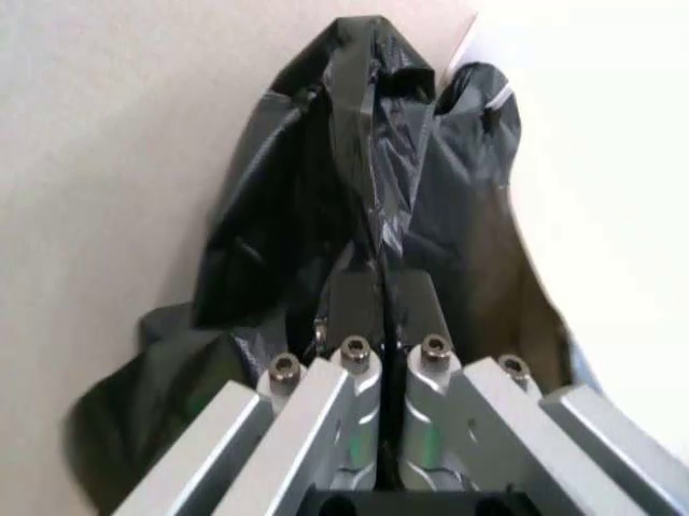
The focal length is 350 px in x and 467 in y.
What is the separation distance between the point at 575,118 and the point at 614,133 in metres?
0.061

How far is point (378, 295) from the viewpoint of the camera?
0.113 metres

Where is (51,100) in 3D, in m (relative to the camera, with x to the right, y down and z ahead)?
(-0.174, -0.072, 0.199)

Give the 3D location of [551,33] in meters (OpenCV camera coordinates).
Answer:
(0.168, -0.141, 0.283)

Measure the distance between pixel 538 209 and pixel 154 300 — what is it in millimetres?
369

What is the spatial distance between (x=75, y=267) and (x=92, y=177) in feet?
0.167

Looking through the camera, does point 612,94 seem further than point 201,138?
Yes

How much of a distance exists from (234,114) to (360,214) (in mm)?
148

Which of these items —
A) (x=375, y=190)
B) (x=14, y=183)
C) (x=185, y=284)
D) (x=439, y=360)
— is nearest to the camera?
(x=439, y=360)

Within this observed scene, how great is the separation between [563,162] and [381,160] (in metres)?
0.297

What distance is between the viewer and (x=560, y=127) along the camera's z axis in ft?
1.064

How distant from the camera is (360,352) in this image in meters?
0.091

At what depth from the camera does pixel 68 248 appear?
0.235 m

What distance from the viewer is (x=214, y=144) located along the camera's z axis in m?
0.238

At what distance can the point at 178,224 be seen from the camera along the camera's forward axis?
0.254 meters

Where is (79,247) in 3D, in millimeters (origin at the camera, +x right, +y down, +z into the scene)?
(-186, -8, 236)

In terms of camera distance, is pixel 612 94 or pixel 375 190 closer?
pixel 375 190

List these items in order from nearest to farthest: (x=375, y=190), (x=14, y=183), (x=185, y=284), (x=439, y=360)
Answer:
(x=439, y=360) → (x=375, y=190) → (x=14, y=183) → (x=185, y=284)

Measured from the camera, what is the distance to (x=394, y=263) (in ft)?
0.403

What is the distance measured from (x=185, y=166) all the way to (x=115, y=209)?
2.10 inches

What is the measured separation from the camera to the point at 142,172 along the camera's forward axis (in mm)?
232

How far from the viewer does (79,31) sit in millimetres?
189

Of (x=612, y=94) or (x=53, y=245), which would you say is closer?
(x=53, y=245)
